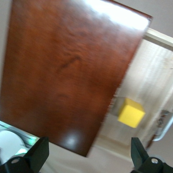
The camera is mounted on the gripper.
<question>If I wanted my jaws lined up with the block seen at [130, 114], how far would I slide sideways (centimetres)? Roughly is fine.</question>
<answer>I'd say 9 centimetres right.</answer>
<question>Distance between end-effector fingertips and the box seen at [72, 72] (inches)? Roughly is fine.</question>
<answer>The fingertips are 6 inches from the box seen at [72, 72].</answer>
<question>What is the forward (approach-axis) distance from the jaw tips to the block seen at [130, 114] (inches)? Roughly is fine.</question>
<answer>The block seen at [130, 114]: 7 inches.</answer>
